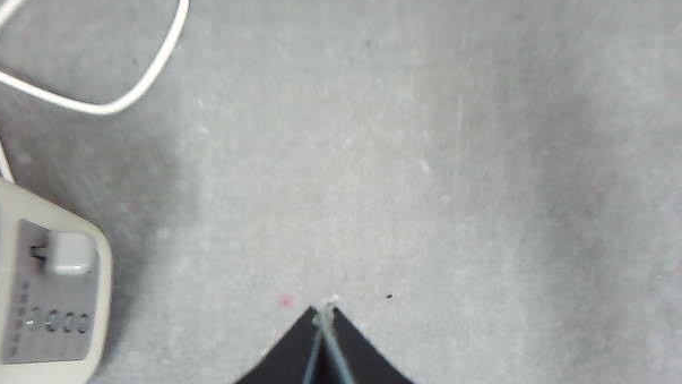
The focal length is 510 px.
Say how far the tool tip is from the button at (68, 252).
Approx. 25.1 centimeters

